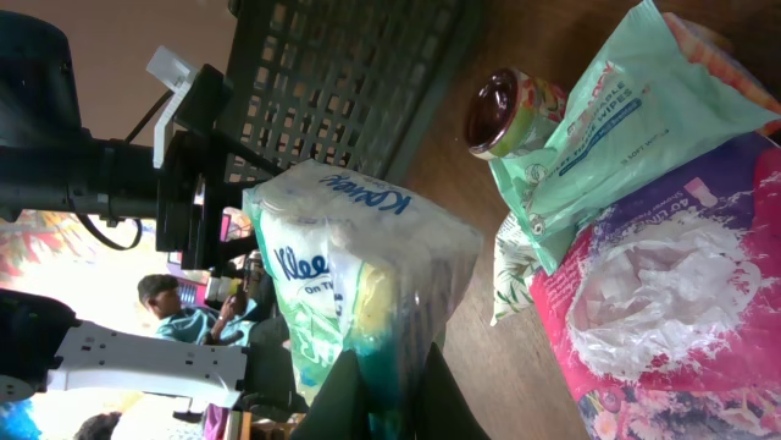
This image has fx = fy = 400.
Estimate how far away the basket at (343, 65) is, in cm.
51.0
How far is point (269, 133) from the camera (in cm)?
51.2
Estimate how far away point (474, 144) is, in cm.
29.1
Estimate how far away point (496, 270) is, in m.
0.29
